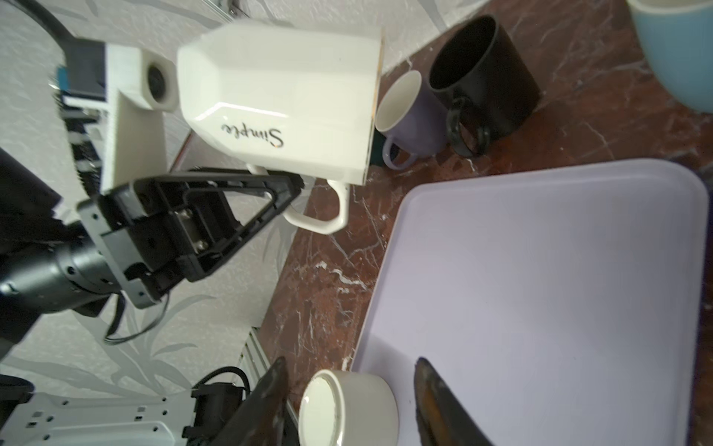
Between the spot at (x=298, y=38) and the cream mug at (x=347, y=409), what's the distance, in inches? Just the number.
11.0

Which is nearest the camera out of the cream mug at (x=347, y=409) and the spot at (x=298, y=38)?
spot at (x=298, y=38)

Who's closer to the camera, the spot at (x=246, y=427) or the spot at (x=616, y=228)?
spot at (x=246, y=427)

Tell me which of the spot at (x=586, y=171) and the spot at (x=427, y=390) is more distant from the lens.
spot at (x=586, y=171)

